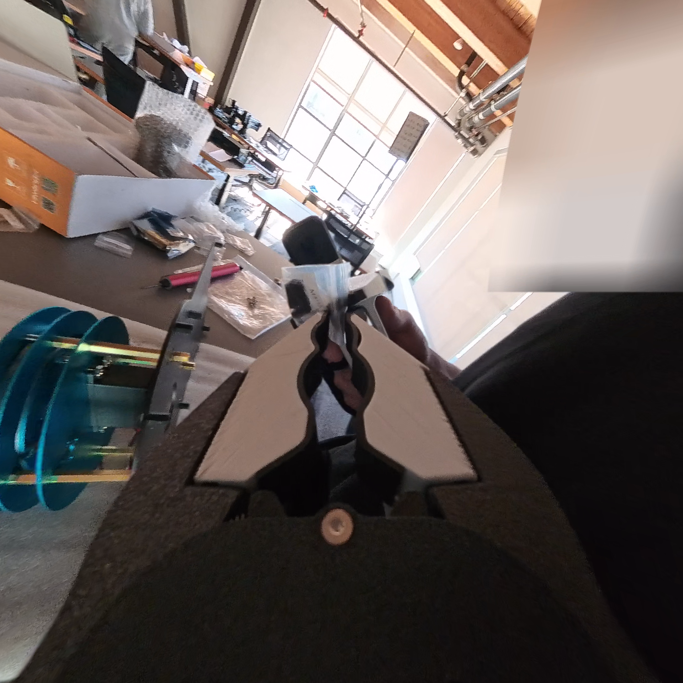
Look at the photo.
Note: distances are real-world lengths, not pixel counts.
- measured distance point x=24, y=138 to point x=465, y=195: 226.0 in
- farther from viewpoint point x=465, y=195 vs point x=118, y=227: Point x=465, y=195
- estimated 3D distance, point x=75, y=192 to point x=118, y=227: 4.0 in
